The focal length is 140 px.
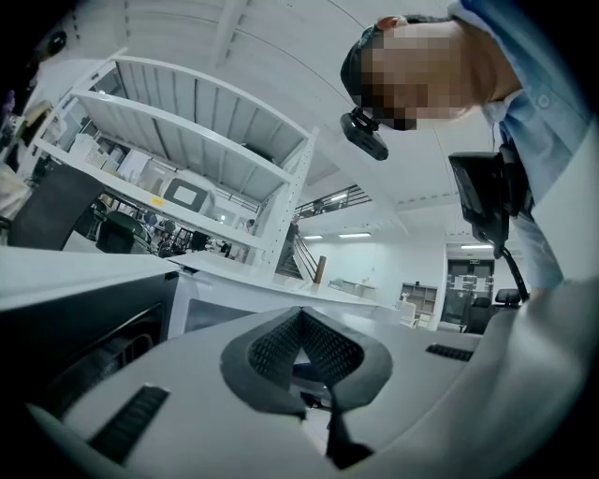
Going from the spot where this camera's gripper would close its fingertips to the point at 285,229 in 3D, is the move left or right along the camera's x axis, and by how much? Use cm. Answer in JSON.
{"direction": "left", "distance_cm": 8.2}

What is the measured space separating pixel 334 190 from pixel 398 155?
9.855 feet

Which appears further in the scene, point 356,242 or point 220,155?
point 356,242

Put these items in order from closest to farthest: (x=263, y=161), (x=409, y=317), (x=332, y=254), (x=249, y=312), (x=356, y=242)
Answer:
(x=249, y=312)
(x=263, y=161)
(x=409, y=317)
(x=356, y=242)
(x=332, y=254)

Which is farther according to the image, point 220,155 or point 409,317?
point 409,317

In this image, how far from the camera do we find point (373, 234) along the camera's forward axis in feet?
13.779

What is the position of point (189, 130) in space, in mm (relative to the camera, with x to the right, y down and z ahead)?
(-559, -555, 500)

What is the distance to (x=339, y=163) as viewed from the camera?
76.67 inches

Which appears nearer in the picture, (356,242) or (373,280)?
(373,280)

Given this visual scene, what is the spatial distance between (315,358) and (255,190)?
116.4 cm

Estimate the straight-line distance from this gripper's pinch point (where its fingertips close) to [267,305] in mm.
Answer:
61

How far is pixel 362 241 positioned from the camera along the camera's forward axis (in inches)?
173.30

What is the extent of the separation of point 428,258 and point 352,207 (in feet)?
7.736

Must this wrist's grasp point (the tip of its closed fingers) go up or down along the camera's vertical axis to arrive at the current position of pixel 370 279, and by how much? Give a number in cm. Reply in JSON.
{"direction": "down", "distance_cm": 110.4}

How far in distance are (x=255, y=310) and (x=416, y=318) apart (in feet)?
12.149

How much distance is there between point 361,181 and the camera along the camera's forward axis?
2.165m

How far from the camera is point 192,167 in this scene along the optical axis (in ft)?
3.009

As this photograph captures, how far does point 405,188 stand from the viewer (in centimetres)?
221.2

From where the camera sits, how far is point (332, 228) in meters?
5.015

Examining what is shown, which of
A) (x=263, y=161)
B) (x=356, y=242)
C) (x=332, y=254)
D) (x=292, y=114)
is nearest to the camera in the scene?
(x=263, y=161)

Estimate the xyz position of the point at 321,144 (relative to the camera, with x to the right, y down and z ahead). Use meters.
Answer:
(0.298, -1.300, 1.705)

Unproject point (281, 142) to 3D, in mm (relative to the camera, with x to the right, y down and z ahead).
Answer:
(-150, -791, 1014)

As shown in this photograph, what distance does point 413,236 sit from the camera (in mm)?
3238

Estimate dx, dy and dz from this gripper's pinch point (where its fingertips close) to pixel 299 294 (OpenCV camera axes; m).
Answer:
(-0.009, 0.013, 0.055)

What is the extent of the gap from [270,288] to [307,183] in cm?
508.2

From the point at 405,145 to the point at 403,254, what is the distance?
2821 millimetres

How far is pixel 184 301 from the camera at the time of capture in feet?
0.343
